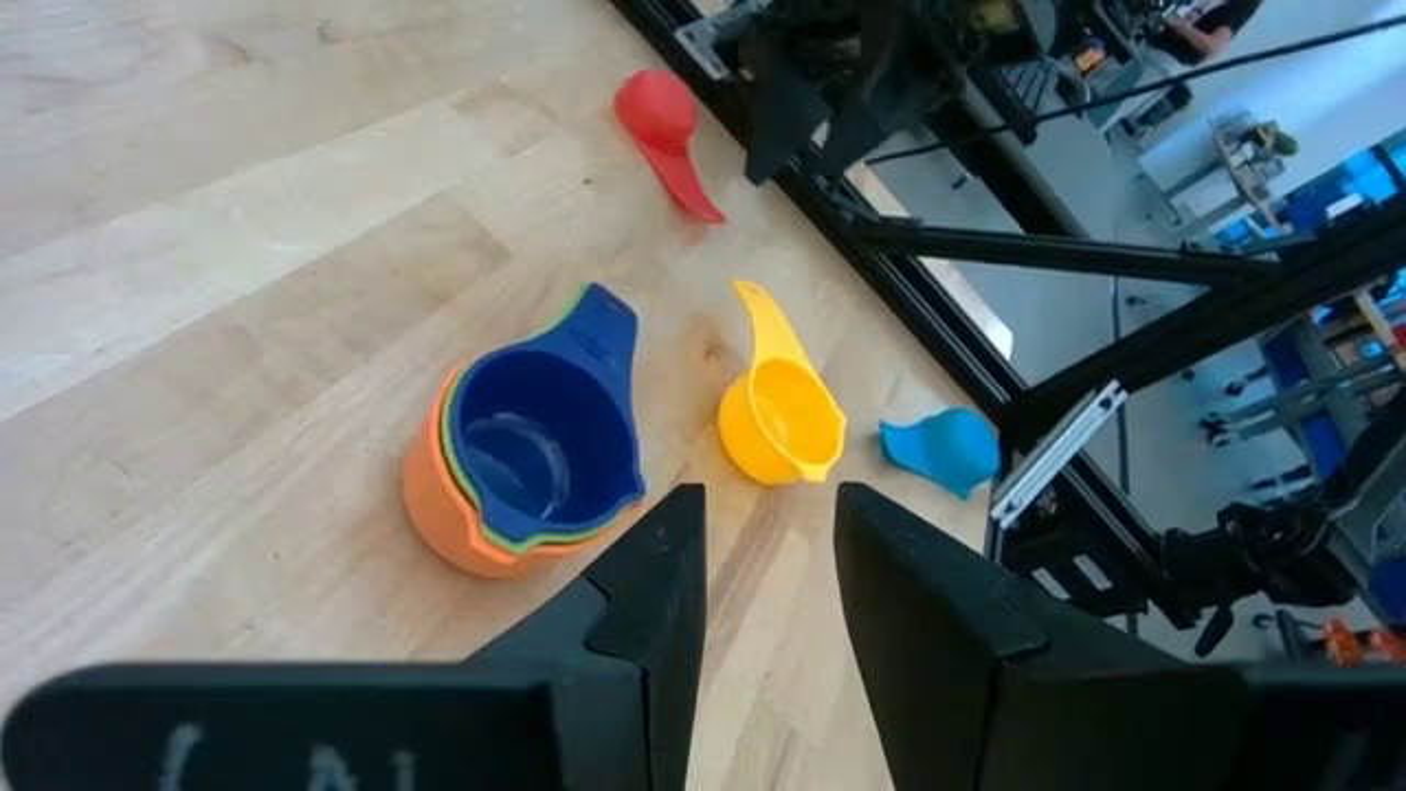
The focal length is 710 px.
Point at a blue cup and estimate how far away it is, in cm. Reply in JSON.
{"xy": [543, 442], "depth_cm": 31.0}
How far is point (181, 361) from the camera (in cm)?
25.4
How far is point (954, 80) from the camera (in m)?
0.328
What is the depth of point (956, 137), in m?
0.897
